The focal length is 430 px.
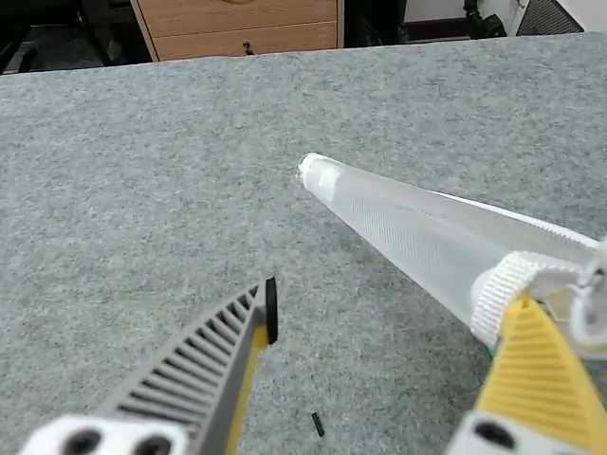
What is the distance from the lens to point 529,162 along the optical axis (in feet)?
1.162

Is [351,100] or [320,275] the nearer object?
[320,275]

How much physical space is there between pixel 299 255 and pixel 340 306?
50mm

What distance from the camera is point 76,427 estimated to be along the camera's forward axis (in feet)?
0.233

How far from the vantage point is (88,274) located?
1.027ft

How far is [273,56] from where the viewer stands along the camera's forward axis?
465mm

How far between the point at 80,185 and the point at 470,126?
1.129 ft

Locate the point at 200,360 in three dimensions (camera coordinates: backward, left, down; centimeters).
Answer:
(-9.4, 2.2, 2.9)

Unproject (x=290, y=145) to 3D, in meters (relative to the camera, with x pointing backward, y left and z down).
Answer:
(-0.382, 0.010, -0.074)

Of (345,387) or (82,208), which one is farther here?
(82,208)

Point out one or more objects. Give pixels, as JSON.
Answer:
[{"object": "pouch", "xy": [427, 238]}, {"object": "white strap", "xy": [498, 285]}]

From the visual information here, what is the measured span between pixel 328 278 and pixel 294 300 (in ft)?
0.095

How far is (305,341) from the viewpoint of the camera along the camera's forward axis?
274 millimetres

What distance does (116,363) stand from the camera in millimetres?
272

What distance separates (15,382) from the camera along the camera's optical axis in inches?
10.54

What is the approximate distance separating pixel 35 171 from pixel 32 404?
21.1cm

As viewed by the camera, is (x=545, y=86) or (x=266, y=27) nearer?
(x=545, y=86)

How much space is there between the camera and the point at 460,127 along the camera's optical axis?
384 mm
